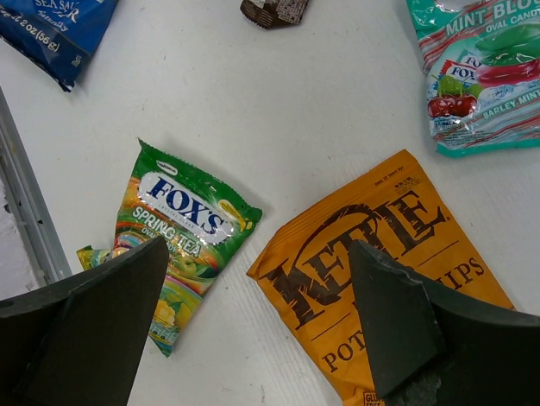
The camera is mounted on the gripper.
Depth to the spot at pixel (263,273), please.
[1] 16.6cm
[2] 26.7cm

2

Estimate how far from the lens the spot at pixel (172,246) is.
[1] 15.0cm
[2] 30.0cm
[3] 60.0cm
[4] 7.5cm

2

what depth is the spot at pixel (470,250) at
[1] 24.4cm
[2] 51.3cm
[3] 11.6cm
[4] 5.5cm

1

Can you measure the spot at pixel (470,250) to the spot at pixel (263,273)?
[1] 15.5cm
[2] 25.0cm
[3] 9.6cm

1

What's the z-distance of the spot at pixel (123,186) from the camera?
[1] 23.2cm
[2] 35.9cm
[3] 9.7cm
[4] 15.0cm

2

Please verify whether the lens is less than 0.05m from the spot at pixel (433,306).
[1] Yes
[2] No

2

